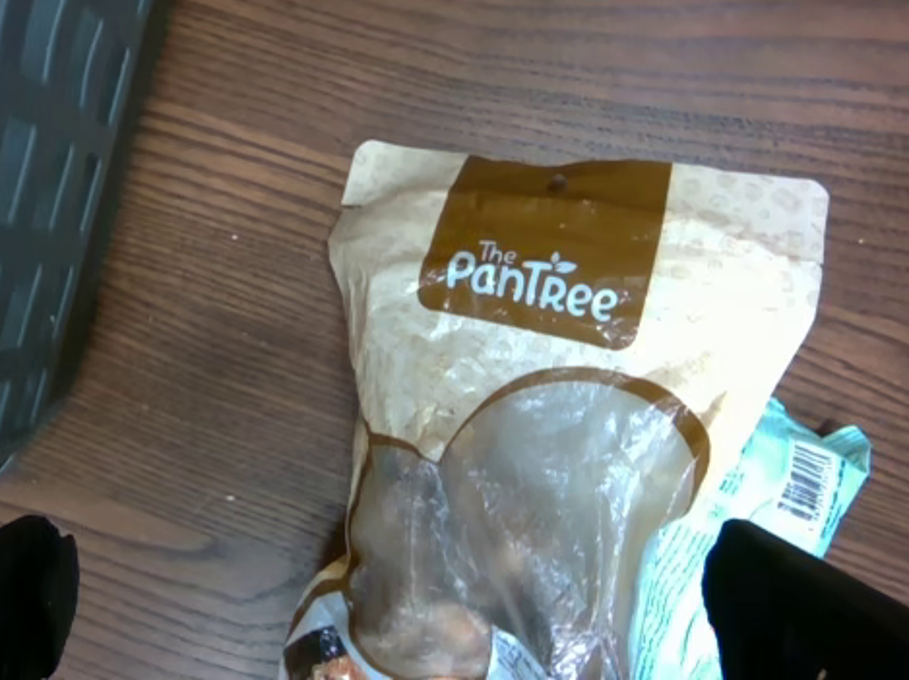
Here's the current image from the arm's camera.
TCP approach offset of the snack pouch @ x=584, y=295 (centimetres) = 10.9
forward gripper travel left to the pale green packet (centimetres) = 10.1
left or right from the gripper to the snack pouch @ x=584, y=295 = right
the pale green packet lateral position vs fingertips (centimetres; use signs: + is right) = 14.8
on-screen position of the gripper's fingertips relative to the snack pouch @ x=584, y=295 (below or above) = below
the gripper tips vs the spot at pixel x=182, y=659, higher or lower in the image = higher
